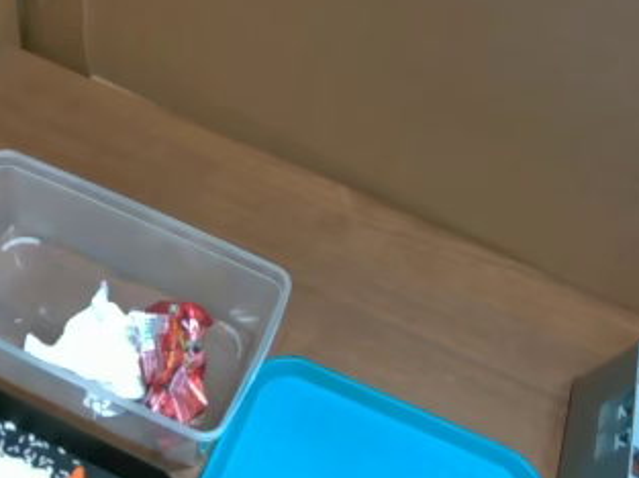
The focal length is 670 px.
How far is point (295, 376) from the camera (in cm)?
66.0
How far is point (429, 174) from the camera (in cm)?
75.9
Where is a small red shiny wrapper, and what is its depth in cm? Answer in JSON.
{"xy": [174, 358], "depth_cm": 59.8}
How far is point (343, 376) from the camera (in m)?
0.653
